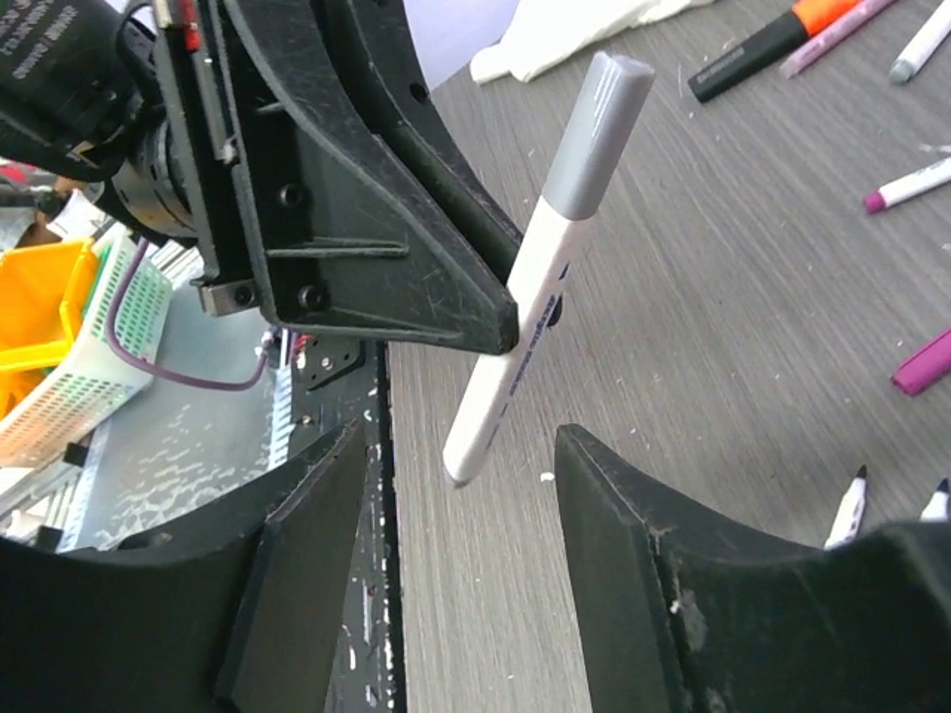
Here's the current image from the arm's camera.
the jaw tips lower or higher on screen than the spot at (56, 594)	Higher
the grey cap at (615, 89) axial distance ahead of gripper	2.4 centimetres
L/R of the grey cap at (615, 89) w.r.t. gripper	Right
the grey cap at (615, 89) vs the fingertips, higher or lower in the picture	Higher
